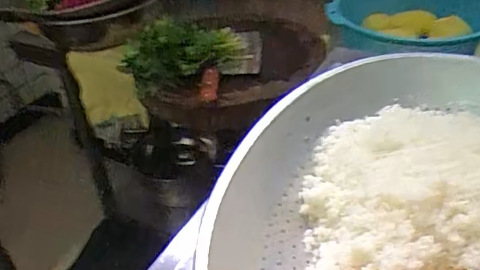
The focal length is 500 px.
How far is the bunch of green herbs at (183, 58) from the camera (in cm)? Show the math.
Opposite edges: (122, 68), (233, 30)
Actual size ≈ 21.4 cm
Size in pixels = sqrt((233 - 122)^2 + (68 - 30)^2) = 117 px
Distance from the camera = focal length * actual size / size in pixels = 500 * 21.4 / 117 = 91.5 cm
